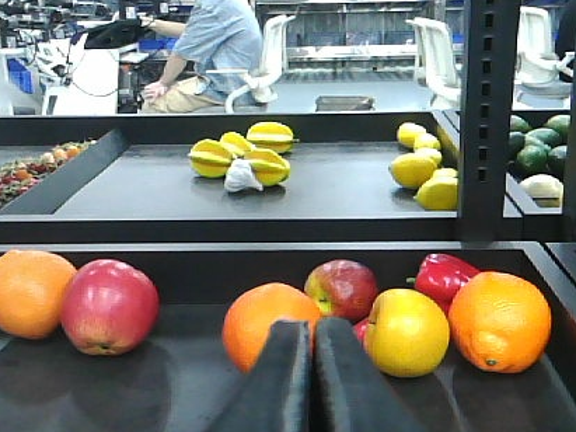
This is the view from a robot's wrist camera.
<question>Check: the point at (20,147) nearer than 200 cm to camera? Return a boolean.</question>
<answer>true</answer>
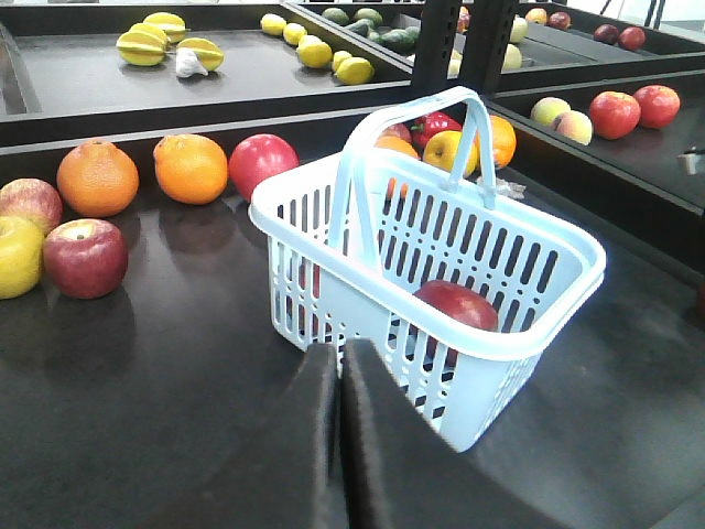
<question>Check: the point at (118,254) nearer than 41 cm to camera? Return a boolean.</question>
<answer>false</answer>
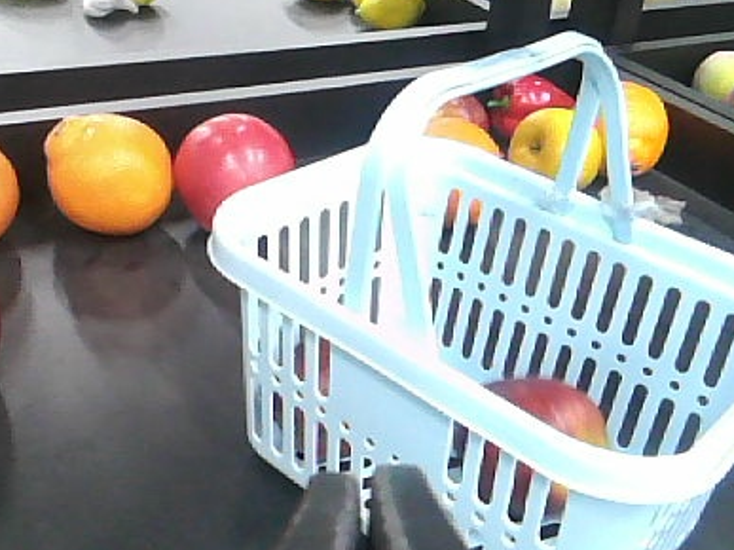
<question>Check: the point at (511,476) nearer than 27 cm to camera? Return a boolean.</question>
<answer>false</answer>
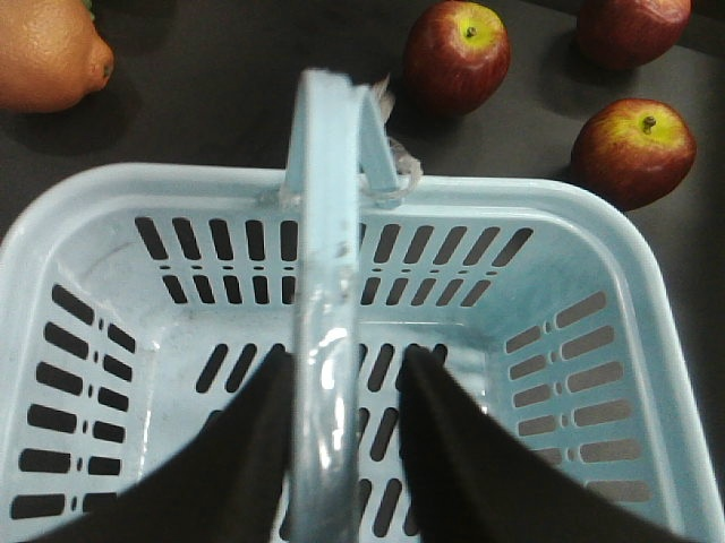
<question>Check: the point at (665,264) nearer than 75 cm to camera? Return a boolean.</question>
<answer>true</answer>
